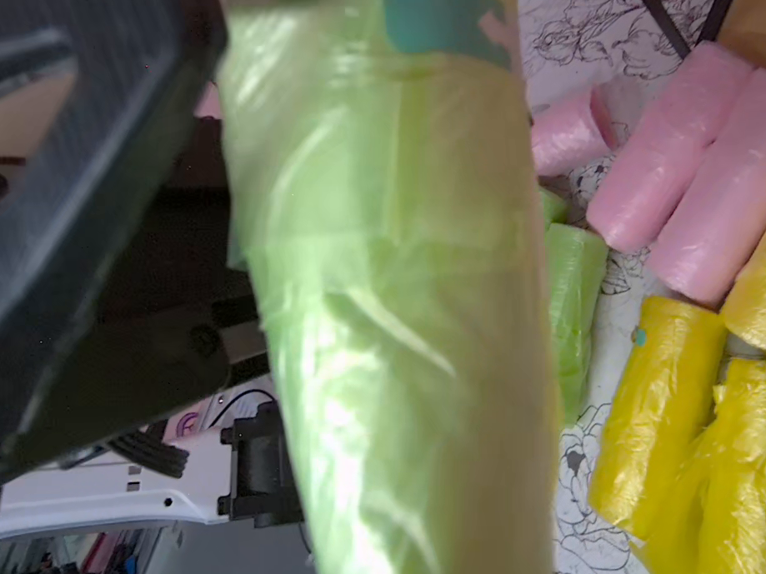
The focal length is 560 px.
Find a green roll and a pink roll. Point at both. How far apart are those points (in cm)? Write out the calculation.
Green roll: pixel (577, 251), depth: about 40.6 cm
Pink roll: pixel (710, 237), depth: about 35.5 cm
Gap across the image: about 7.3 cm
Depth gap = 40.6 - 35.5 = 5.1 cm
Straight-line distance = sqrt(gap across the image^2 + depth gap^2) = sqrt(7.3^2 + 5.1^2) = 8.9 cm
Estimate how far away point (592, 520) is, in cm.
40.0
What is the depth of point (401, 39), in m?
0.07
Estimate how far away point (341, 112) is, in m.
0.07
